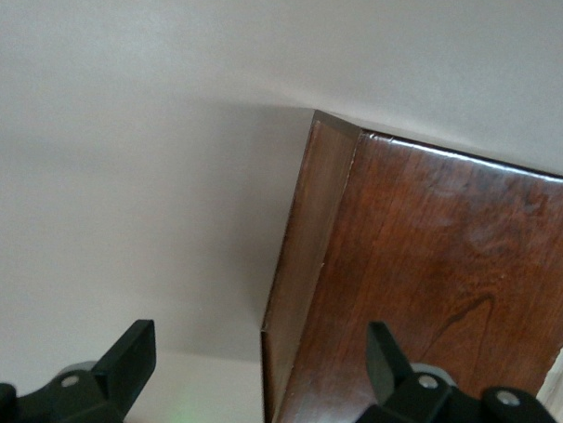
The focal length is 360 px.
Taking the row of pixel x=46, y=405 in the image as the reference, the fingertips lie above it.
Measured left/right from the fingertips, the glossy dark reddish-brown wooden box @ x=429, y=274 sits 13.6 cm right.
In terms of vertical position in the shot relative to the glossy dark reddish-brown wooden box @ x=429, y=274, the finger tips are further down.
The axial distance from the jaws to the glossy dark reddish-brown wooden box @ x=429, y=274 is 14.5 cm.
